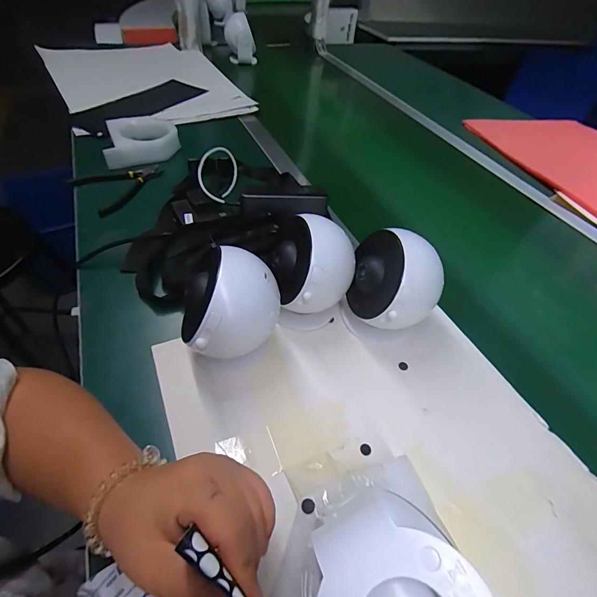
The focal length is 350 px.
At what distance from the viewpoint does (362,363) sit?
400 mm

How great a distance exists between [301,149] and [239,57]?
0.392 meters

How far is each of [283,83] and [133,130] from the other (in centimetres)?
81.2

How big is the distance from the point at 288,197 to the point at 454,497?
0.407 m

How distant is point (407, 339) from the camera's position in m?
0.420

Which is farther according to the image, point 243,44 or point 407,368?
point 243,44

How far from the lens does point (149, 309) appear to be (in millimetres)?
434

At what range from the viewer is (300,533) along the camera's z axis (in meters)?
0.255

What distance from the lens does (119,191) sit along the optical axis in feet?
1.964

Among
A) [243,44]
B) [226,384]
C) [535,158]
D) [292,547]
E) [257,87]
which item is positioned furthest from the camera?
[257,87]

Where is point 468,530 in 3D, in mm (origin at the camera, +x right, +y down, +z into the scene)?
(142, 195, 297)

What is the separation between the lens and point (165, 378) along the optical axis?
373 millimetres

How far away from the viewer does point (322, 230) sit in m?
0.363

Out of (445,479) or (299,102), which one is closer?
(445,479)

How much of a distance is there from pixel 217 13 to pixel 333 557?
187.9cm

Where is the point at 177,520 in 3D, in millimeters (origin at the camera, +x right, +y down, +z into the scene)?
(-63, 115, 184)

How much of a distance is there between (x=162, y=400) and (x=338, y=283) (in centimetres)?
21.9

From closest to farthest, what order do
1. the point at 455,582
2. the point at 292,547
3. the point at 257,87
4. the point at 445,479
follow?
the point at 455,582, the point at 292,547, the point at 445,479, the point at 257,87

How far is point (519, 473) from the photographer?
0.327 m

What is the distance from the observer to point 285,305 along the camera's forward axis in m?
0.382

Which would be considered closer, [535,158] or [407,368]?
[407,368]

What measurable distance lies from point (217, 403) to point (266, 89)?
1220 mm

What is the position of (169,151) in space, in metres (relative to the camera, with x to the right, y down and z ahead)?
(-0.250, -0.283, 0.679)
